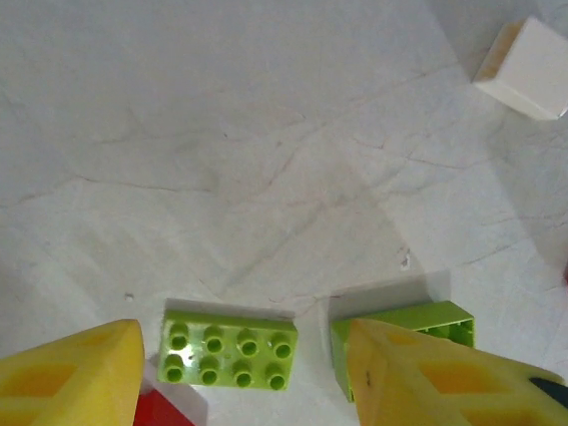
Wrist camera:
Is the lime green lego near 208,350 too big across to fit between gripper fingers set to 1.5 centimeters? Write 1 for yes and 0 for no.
1

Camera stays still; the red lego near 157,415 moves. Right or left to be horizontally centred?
right

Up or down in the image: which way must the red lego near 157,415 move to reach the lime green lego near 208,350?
up

